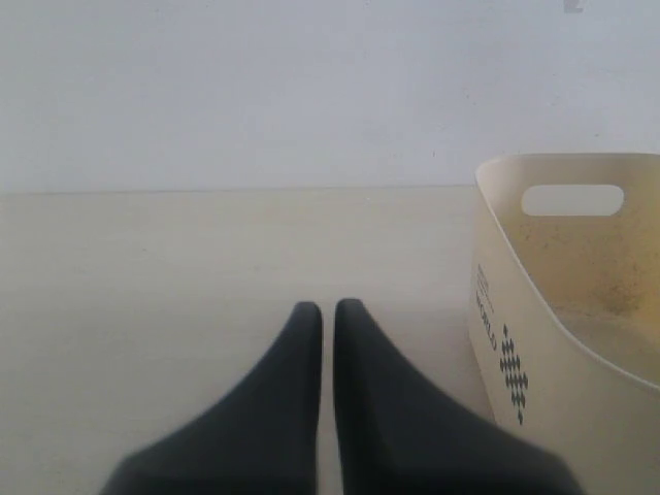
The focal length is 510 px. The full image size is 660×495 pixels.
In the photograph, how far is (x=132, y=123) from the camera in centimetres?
66.1

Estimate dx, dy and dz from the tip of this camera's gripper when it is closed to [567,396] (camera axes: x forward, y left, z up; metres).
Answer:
(0.102, -0.102, -0.042)

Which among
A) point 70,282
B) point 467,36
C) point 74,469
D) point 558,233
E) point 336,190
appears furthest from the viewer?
point 336,190

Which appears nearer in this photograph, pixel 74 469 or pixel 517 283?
pixel 517 283

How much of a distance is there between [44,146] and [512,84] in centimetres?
60.8

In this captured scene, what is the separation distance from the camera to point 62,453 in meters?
0.34

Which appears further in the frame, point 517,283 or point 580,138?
point 580,138

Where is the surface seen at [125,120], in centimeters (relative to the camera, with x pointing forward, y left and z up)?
(66.0, 26.2, 13.5)

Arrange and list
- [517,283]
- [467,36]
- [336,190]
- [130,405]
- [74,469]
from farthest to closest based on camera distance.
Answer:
[336,190] > [467,36] > [130,405] > [74,469] > [517,283]

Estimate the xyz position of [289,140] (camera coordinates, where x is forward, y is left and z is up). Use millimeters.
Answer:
(672, 52, 111)

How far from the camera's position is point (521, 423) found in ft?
0.94

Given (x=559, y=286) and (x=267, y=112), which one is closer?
(x=559, y=286)

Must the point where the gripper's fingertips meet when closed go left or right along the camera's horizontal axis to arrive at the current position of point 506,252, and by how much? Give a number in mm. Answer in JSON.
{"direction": "right", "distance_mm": 99}

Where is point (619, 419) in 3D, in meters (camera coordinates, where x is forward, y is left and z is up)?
(0.192, -0.109, -0.073)

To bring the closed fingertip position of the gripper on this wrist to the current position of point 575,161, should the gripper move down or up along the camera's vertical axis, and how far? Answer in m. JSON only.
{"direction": "up", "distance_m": 0.081}

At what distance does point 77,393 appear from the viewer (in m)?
0.38

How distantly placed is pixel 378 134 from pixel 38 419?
480 mm

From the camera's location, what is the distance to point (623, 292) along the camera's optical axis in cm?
44.5

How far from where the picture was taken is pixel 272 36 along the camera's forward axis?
23.72 inches

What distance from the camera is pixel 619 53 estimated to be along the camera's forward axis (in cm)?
60.7

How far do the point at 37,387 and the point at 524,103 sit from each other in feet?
1.95

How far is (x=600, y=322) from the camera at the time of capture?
1.463ft

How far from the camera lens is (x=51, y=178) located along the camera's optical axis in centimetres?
70.6

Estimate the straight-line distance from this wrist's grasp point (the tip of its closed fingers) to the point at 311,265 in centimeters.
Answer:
40.8

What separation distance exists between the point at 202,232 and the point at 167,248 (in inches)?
1.85

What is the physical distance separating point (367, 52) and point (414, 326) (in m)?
0.34

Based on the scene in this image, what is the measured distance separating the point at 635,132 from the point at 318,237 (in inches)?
17.13
